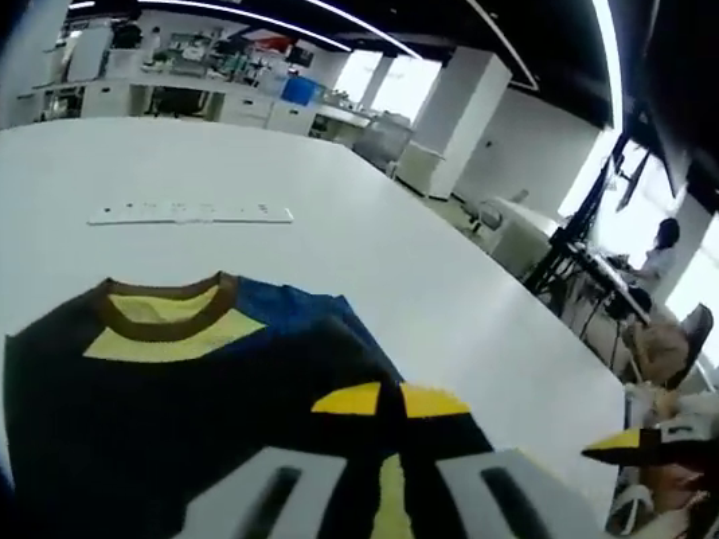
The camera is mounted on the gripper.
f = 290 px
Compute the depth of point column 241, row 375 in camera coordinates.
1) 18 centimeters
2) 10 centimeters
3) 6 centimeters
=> 1)
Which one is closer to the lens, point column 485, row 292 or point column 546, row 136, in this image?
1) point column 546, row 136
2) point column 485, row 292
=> 2)
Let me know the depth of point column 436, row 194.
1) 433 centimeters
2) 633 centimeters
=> 1)
